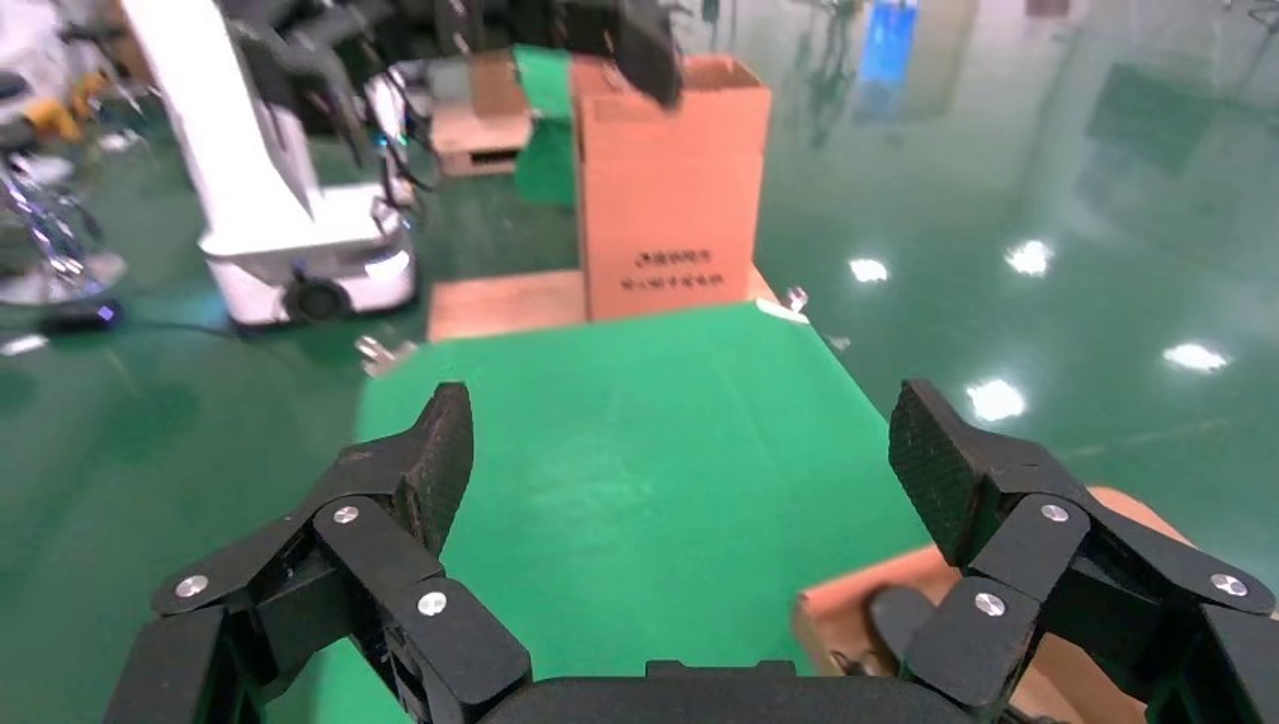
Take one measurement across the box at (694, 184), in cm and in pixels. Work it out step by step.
Physical size ≈ 37.8 cm
Opposite edges: (580, 190), (760, 182)
Size in the image = sqrt((760 - 580)^2 + (190 - 182)^2) = 180 px
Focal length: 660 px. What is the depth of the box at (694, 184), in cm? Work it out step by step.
Depth = focal length * physical size / size in the image = 660 * 37.8 / 180 = 138.6 cm
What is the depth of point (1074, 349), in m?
1.53
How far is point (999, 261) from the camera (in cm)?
185.7
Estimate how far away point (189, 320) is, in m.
2.00
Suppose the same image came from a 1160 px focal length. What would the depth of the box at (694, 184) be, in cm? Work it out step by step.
Depth = focal length * physical size / size in the image = 1160 * 37.8 / 180 = 243.6 cm
